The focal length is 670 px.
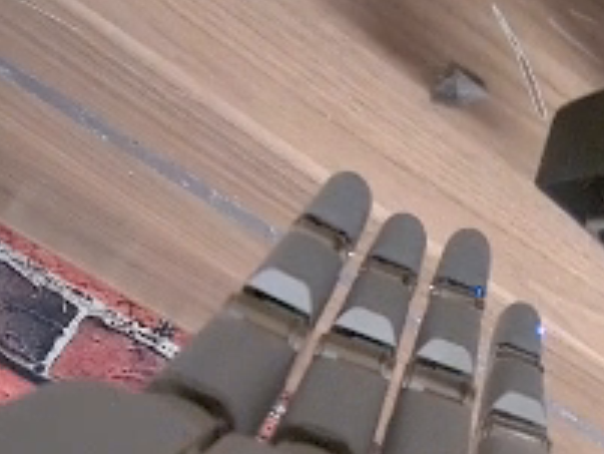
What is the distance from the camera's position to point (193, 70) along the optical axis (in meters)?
0.311

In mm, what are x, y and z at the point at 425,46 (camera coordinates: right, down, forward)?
(41, -54, 224)

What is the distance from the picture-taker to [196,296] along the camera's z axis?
531 millimetres

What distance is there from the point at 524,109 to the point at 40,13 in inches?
8.77

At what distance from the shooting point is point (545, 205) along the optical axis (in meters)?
0.243

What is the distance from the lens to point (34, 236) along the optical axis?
61.7 cm

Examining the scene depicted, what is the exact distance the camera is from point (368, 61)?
9.64 inches

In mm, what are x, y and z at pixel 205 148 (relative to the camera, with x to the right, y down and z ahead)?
(-40, -33, 357)

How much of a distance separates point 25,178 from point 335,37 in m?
0.330

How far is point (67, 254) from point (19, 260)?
5.5cm

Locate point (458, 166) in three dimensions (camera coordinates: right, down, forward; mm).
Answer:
(60, -22, 256)

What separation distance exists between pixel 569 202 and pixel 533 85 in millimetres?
89

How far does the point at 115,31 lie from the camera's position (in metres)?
0.322

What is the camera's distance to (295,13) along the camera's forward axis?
250mm

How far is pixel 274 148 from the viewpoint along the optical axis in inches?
12.66

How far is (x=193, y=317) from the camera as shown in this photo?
57.6 centimetres
